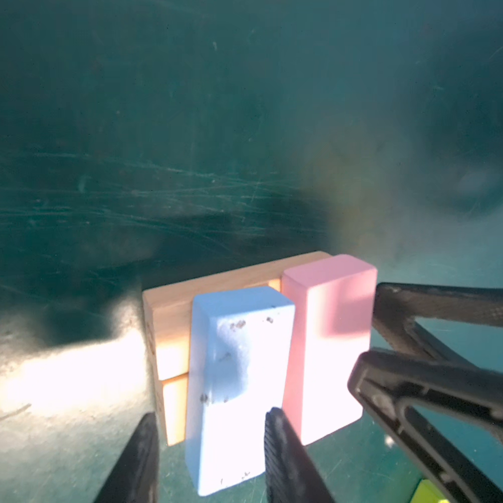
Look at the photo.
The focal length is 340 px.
(1) If the pink block at (328, 286) slid into the light-blue block at (241, 328), which way would the light-blue block at (241, 328) get knocked from the camera's view, right or left?
[A] left [B] right
Solution: [A] left
(2) Suppose a straight sweep across the picture passes the pink block at (328, 286) and then the light-blue block at (241, 328). Does it end on the right or left side?
[A] right [B] left
Solution: [B] left
